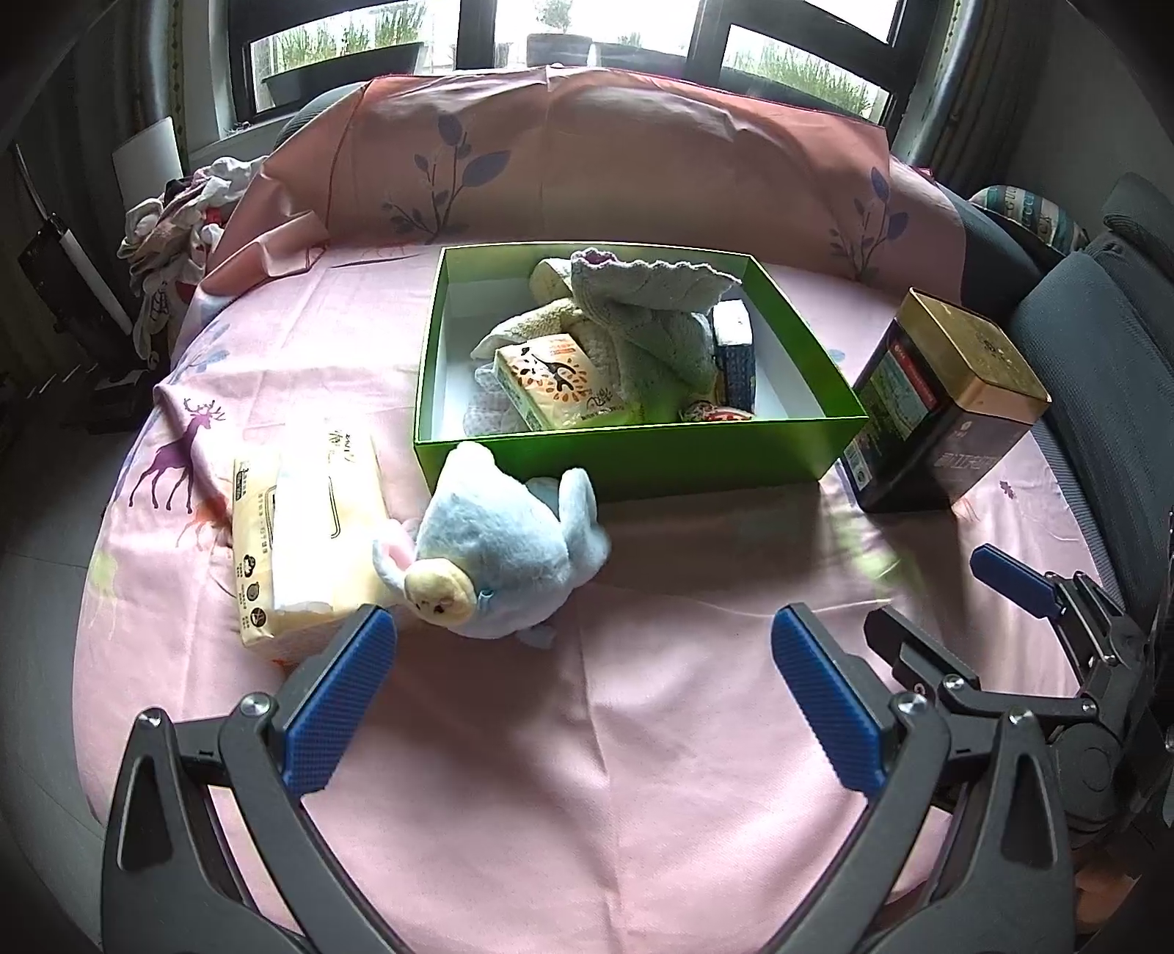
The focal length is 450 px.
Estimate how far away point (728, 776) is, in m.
0.183
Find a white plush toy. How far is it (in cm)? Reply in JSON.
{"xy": [499, 555], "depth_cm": 15.1}
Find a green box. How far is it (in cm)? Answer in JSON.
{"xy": [642, 448], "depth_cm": 23.2}
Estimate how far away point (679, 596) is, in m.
0.242
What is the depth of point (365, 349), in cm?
32.7
